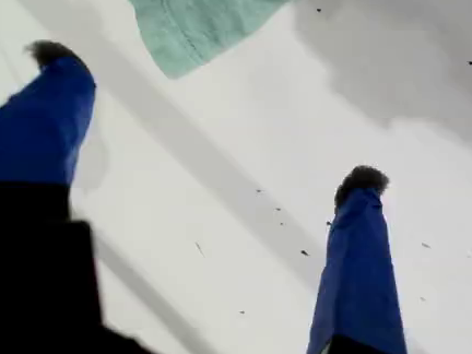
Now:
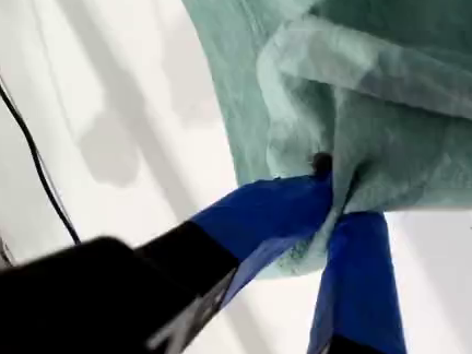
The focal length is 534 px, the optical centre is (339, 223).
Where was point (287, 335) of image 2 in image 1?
[195, 297]
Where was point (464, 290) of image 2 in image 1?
[254, 189]
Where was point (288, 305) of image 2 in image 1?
[183, 268]
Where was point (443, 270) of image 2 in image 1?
[238, 182]
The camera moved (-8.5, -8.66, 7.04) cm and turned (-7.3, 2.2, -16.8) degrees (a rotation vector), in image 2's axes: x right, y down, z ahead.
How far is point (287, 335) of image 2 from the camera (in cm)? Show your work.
Match in image 1: (195, 297)
Lens distortion: small
Without the rotation = (195, 297) rotated by (7.3, -2.2, 16.8) degrees = (168, 182)
Shift in y = 182 - 335 = -153 px
Pixels from centre = 182 - 223 = -41 px
Depth = (focal length * move down - pixels from centre * move ahead) / shift = (534 * (-8.66) - (-41) * 7.04) / (-153) = (-4624.44 - (-288.64)) / (-153) = -4335.8 / (-153) = 28.3 cm
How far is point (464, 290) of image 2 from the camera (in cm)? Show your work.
Match in image 1: (254, 189)
Lens distortion: small
Without the rotation = (254, 189) rotated by (7.3, -2.2, 16.8) degrees = (255, 93)
Shift in x = 255 - 464 = -209 px
Pixels from centre = 255 - 339 = -84 px
Depth = (focal length * move right - pixels from centre * move ahead) / shift = (534 * (-8.5) - (-84) * 7.04) / (-209) = (-4539 - (-591.36)) / (-209) = -3947.64 / (-209) = 18.9 cm
